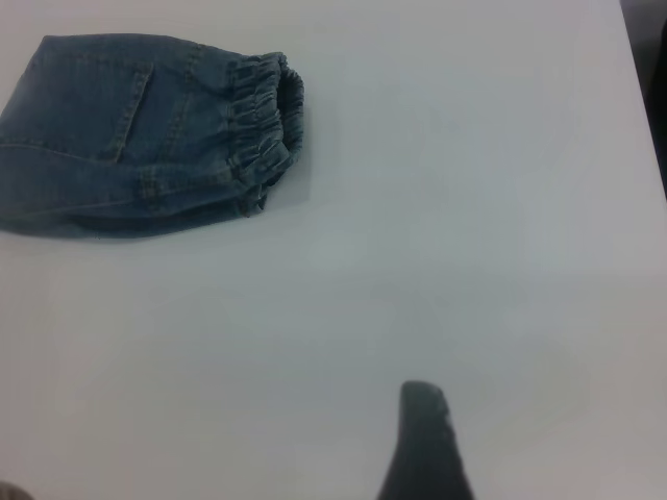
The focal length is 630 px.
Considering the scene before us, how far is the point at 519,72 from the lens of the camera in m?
0.56

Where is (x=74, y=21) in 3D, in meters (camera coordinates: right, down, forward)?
(-0.262, -0.243, 0.663)

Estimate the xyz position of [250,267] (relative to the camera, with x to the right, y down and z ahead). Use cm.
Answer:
(-5.8, 0.9, 48.0)

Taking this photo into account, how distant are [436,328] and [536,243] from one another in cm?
10.3

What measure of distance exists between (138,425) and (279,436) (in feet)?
0.31

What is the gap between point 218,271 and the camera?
1.576 feet

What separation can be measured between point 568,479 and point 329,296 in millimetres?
193

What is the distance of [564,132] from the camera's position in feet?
1.71

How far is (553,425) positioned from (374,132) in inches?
10.82

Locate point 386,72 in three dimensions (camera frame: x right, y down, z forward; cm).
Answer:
(5.3, -16.7, 58.0)

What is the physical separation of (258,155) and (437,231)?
0.15m

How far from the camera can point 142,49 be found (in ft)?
1.90

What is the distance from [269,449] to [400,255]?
168 millimetres

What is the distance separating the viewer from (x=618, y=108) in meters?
0.53

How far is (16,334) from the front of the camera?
1.526ft

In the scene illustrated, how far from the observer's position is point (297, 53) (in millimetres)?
606

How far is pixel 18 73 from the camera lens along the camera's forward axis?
62.6 cm

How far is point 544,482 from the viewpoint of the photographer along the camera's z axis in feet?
1.25
